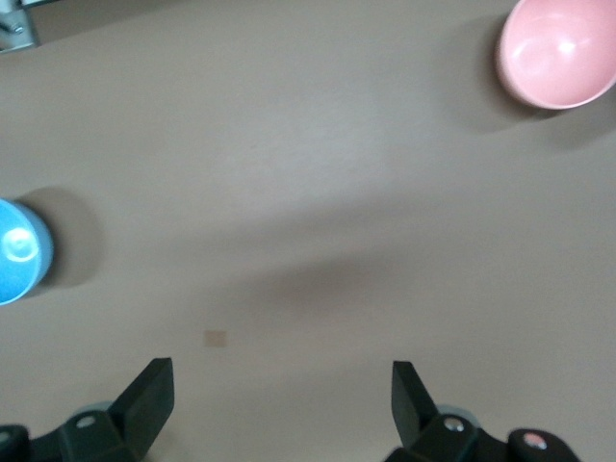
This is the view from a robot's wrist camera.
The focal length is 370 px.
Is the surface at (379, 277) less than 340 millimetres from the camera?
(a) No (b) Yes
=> (a) No
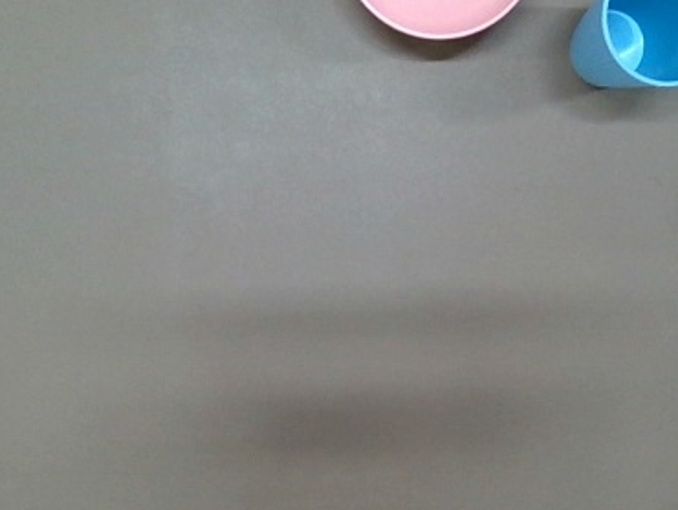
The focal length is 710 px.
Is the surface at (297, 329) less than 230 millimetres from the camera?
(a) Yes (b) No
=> (b) No
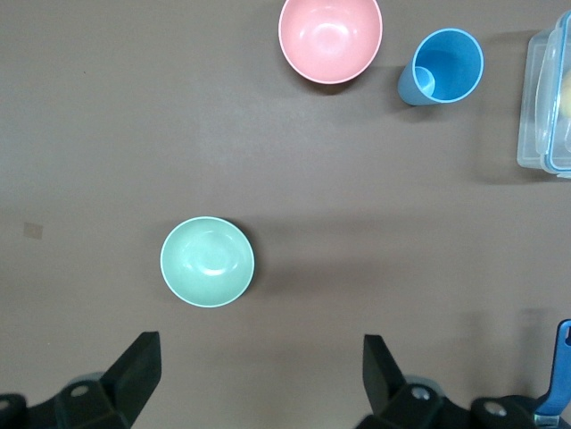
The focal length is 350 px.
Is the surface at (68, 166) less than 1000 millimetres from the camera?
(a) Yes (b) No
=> (a) Yes
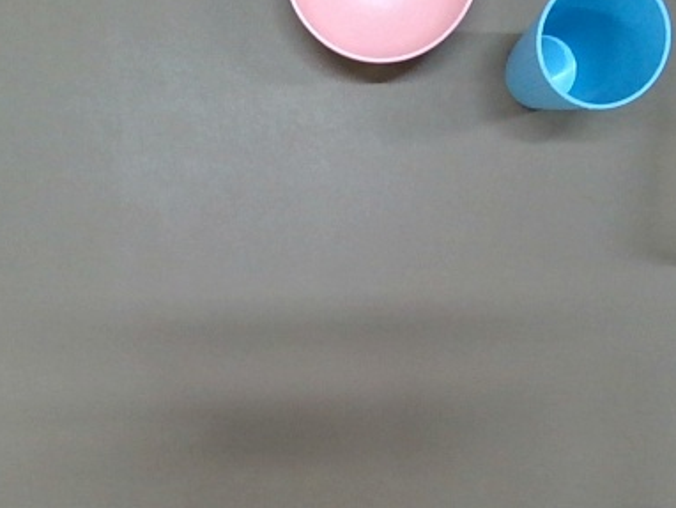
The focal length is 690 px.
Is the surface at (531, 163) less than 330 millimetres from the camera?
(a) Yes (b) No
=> (b) No
